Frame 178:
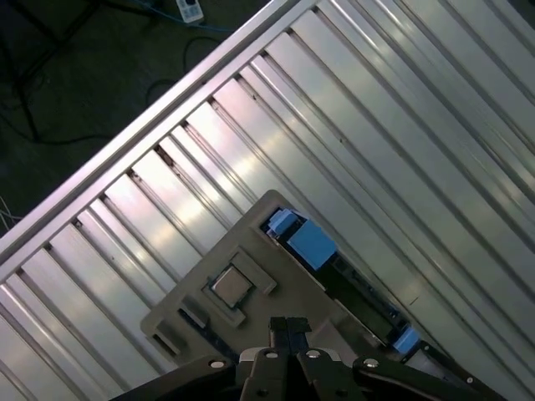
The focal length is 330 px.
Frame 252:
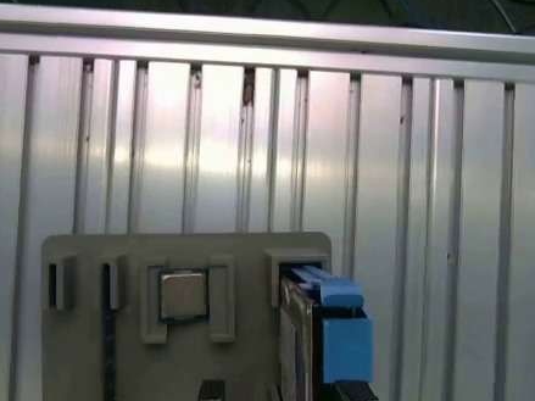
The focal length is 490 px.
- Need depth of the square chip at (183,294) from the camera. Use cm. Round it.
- 33 centimetres
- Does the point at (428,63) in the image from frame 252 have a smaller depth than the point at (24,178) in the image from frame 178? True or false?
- true
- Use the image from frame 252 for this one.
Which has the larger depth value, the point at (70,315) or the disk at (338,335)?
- the point at (70,315)
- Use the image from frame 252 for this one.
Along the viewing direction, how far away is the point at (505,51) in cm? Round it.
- 37 centimetres
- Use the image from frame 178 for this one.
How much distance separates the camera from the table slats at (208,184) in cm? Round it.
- 37 centimetres
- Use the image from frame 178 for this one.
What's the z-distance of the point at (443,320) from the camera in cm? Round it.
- 37 centimetres
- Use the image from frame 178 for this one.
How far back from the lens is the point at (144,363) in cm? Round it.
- 36 centimetres
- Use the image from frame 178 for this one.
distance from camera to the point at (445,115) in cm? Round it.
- 38 centimetres
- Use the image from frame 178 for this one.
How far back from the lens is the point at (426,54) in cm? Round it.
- 38 centimetres
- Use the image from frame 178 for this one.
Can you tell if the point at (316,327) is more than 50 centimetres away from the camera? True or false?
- false
